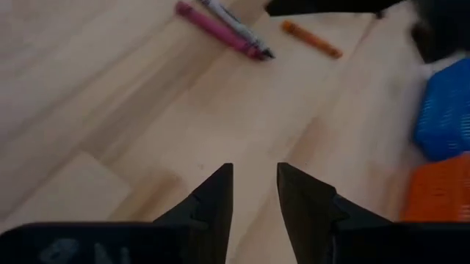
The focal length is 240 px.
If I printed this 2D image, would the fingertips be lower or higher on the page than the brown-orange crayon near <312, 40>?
Lower.
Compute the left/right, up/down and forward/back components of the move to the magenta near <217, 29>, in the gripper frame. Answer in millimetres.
28 millimetres to the left, then 71 millimetres up, then 137 millimetres forward.
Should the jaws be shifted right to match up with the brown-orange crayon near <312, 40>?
Yes.
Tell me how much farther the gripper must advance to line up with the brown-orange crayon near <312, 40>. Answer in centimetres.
Roughly 19.3 centimetres.
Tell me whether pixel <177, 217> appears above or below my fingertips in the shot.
Below.
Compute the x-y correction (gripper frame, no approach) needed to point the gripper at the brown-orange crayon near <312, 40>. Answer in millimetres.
75 millimetres to the right, then 64 millimetres up.
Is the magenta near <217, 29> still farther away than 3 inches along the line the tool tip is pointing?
Yes.
